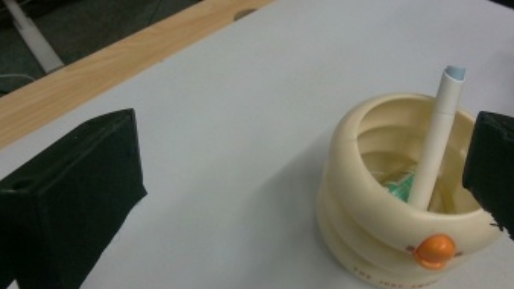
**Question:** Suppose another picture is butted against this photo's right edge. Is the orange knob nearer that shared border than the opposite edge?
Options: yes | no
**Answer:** yes

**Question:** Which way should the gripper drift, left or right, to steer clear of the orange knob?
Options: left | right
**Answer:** left

